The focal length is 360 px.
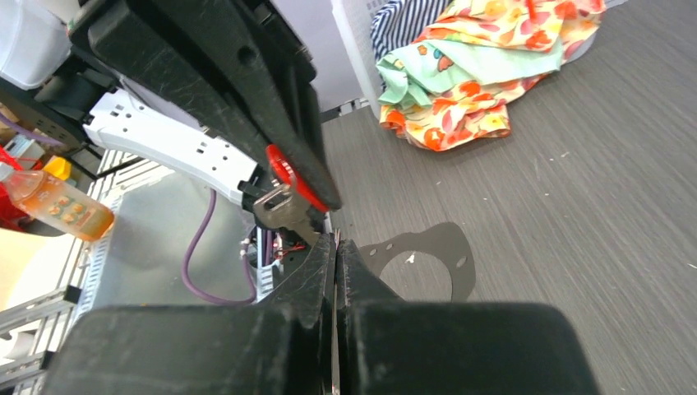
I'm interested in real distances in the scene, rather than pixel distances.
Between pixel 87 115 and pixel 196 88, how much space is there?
337 mm

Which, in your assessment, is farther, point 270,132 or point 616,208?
point 616,208

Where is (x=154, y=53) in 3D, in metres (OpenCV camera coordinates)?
(-0.073, -0.057, 0.136)

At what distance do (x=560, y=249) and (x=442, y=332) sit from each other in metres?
0.445

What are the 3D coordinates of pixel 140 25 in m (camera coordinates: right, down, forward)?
(-0.074, -0.064, 0.129)

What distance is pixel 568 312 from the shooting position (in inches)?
14.55

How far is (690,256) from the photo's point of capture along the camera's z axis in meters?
0.358

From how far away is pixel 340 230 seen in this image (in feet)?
1.732

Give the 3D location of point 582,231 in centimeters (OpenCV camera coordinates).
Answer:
(27.5, 3.4, 40.7)

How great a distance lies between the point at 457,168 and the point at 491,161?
4.6 cm

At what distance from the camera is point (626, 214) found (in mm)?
401

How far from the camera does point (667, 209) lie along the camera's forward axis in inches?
15.29

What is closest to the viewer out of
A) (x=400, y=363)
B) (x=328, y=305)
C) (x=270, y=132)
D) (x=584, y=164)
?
(x=400, y=363)

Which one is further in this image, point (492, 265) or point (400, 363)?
point (492, 265)

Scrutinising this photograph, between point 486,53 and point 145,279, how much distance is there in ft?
2.182

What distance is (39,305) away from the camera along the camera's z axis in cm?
64.2

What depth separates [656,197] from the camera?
399mm

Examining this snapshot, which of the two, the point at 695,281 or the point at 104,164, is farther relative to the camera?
the point at 104,164

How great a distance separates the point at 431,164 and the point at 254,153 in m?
0.409

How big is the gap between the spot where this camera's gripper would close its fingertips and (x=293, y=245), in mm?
386

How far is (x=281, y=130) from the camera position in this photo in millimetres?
160

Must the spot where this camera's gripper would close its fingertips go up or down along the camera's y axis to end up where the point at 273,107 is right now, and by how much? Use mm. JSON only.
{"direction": "up", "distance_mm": 60}

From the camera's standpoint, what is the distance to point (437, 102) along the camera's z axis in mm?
532

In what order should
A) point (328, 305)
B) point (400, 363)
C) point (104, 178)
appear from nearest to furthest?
point (400, 363) → point (328, 305) → point (104, 178)

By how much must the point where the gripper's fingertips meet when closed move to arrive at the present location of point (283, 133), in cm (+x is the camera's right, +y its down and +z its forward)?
(-2.4, -4.9, 1.2)

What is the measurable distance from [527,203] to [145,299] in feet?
1.982

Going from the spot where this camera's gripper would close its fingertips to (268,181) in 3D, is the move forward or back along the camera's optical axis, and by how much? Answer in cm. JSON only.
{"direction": "forward", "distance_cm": 28.2}
